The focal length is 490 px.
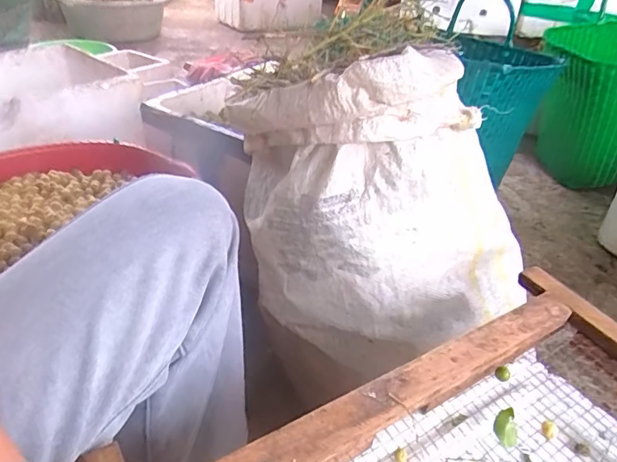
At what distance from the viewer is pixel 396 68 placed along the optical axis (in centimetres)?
44.4

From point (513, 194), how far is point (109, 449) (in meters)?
1.533

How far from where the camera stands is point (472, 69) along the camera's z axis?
113.6 cm

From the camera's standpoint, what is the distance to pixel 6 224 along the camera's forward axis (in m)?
0.735

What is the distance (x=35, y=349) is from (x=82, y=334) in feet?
0.090

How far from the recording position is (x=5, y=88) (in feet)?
4.909

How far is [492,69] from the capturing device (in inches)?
44.49

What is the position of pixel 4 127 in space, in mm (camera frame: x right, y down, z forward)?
(-706, -241, 1148)

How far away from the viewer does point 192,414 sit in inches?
18.72

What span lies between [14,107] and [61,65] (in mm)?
491

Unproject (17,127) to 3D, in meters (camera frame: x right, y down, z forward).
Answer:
(-0.702, -0.251, 1.191)

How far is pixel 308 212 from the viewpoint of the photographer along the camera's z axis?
512mm

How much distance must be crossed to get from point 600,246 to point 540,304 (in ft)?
3.208

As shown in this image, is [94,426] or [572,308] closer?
[94,426]

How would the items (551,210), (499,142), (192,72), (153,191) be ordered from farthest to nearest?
(192,72) → (551,210) → (499,142) → (153,191)

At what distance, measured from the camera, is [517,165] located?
170.8 centimetres

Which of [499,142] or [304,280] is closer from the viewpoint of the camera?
[304,280]

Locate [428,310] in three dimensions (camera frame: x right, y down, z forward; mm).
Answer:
(141, 94, 581)

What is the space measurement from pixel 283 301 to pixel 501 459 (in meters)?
0.313

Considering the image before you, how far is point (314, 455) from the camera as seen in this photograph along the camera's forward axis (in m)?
0.341

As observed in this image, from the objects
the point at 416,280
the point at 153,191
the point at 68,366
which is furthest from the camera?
the point at 416,280

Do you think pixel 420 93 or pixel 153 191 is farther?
pixel 420 93

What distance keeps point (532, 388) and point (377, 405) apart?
0.162 meters
